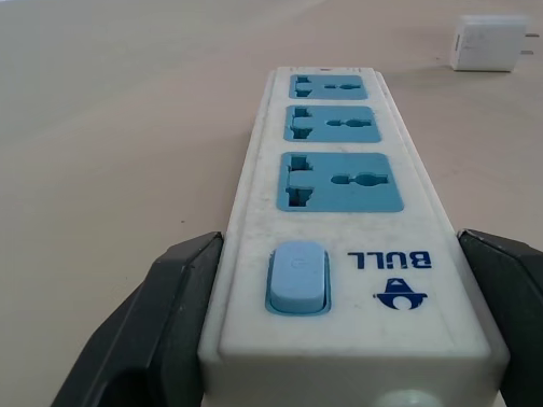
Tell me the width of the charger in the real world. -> 4.8 centimetres.
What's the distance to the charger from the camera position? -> 30.1 centimetres.
